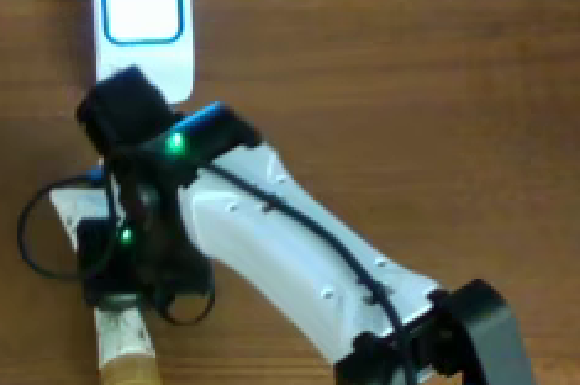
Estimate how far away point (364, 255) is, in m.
0.60
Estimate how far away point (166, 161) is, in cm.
68.6
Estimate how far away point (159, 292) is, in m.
0.86
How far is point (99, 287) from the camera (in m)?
0.84
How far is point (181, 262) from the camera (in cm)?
81.9
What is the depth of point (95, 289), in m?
0.84
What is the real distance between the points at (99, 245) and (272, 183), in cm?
23.2
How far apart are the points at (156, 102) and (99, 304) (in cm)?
16.7
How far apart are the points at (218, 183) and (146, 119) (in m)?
0.12
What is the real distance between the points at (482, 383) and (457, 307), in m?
0.07
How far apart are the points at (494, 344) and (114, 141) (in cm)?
32.8
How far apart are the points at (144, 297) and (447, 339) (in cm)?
31.7
